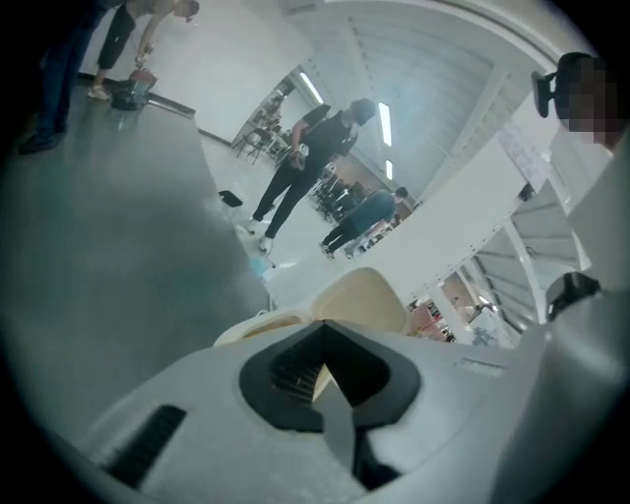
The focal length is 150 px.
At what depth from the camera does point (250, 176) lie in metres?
2.47

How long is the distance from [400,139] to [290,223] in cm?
310.1

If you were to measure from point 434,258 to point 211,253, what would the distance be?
1.00 meters

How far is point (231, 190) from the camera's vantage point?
177.1 centimetres

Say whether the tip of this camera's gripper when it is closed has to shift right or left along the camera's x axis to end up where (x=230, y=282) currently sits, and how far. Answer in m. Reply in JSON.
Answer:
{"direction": "left", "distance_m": 0.454}

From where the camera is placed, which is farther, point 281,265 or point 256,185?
point 256,185

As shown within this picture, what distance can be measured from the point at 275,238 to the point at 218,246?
107.0 centimetres

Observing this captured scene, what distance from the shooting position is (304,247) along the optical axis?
2.19m

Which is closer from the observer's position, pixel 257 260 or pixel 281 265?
pixel 257 260

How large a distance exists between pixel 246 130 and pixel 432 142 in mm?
3769

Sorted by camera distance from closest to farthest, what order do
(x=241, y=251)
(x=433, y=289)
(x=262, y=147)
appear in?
(x=433, y=289) → (x=241, y=251) → (x=262, y=147)

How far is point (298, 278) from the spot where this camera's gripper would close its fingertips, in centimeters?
158.5

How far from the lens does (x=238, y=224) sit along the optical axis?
58.02 inches

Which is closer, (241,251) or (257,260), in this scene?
(241,251)

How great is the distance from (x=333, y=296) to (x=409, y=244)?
31.9cm

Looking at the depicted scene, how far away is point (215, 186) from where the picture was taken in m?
1.06

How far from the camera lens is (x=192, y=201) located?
0.79 metres

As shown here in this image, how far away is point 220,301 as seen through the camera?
0.59 metres

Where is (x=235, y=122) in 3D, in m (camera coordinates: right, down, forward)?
(-1.702, -2.645, 2.297)

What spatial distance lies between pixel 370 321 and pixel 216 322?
1.957 feet

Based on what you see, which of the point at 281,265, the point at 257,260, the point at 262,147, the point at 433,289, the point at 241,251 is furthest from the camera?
the point at 262,147

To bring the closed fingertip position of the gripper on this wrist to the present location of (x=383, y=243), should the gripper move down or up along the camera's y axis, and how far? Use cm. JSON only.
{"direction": "up", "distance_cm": 7.5}

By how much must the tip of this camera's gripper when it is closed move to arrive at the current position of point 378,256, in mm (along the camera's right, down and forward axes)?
(208, -30, 400)

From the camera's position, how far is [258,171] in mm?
2899

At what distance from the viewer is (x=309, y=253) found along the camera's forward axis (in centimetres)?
216.8

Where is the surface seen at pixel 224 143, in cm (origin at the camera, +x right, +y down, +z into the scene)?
(-202.2, -232.6, 252.6)

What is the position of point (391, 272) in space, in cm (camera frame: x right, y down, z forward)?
(25.9, 7.9, 49.3)
